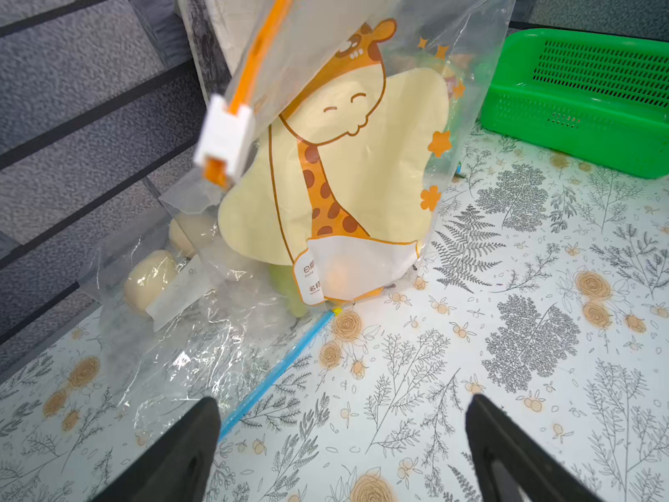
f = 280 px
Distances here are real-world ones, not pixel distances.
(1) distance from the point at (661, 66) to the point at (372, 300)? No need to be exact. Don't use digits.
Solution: sixty-six centimetres
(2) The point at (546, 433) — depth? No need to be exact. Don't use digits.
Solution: twenty-nine centimetres
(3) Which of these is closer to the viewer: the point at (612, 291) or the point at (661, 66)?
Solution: the point at (612, 291)
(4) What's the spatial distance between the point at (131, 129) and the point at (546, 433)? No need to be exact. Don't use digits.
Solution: sixty-three centimetres
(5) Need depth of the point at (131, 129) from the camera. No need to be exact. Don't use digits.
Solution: forty-one centimetres
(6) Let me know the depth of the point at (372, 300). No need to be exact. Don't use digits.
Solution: thirty-nine centimetres
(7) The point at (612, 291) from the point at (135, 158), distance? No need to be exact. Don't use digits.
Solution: sixty-nine centimetres
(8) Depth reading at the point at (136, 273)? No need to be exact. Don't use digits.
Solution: thirty-nine centimetres
